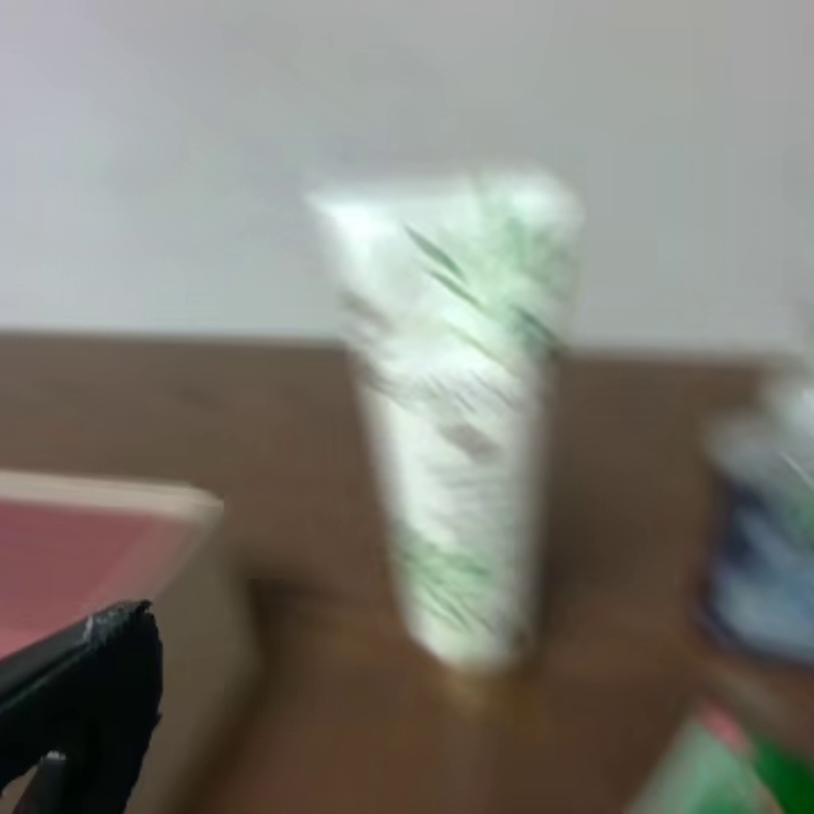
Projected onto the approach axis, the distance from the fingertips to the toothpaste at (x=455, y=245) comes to 0.159 metres.
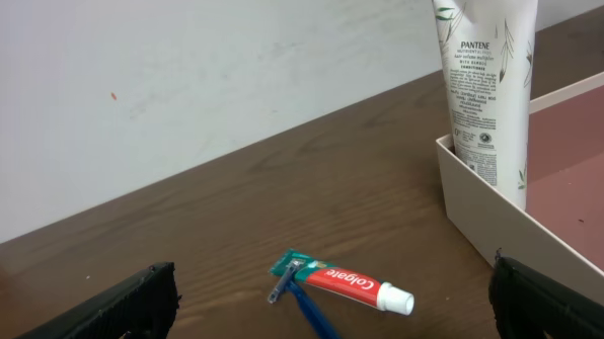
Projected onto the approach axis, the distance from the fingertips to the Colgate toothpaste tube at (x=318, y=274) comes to 0.148 metres.
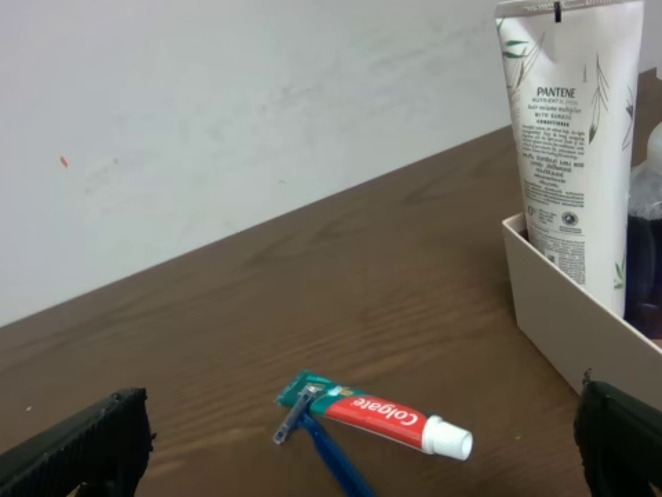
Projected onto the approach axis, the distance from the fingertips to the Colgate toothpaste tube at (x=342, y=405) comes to 0.148 metres.
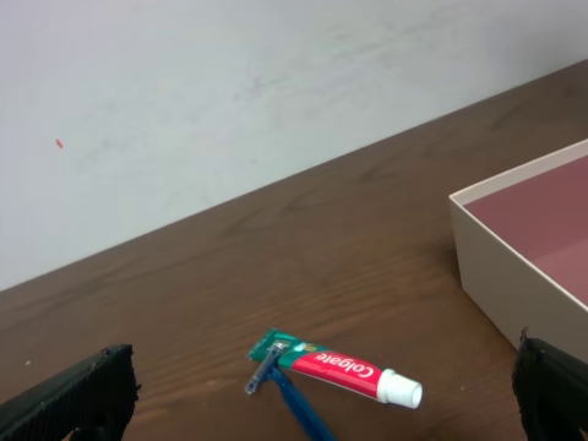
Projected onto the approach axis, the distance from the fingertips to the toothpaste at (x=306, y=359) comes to 0.148 metres.
